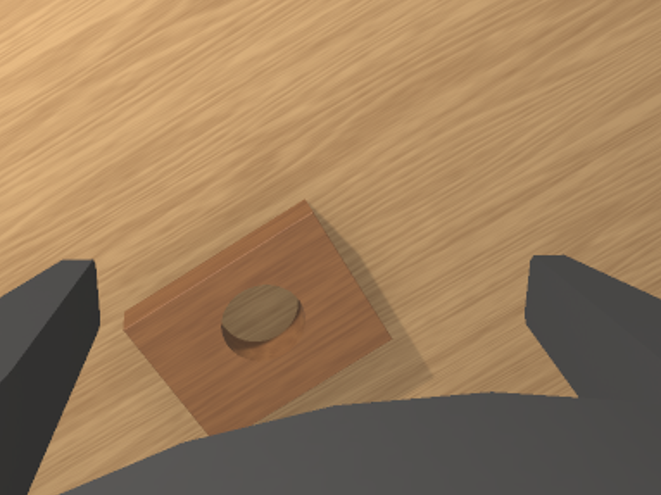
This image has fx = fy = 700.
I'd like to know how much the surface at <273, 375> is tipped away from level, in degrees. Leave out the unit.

0

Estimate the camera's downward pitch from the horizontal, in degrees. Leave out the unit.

64

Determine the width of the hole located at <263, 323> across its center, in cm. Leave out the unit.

4.4

